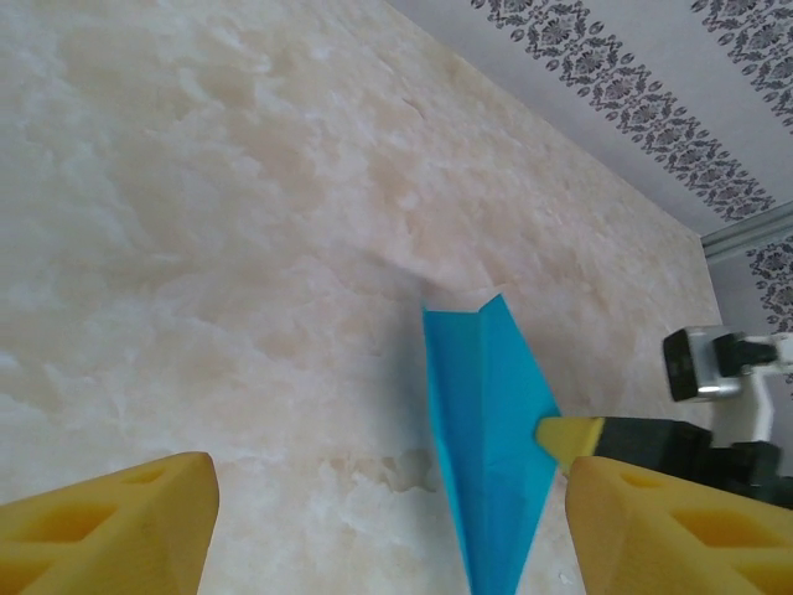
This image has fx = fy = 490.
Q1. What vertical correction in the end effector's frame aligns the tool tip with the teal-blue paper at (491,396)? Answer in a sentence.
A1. The gripper should go 9.8 cm down.

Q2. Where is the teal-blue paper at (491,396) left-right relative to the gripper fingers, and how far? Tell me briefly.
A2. Roughly 5.6 cm right.

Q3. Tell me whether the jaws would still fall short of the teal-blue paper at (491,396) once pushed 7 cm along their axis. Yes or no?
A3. Yes

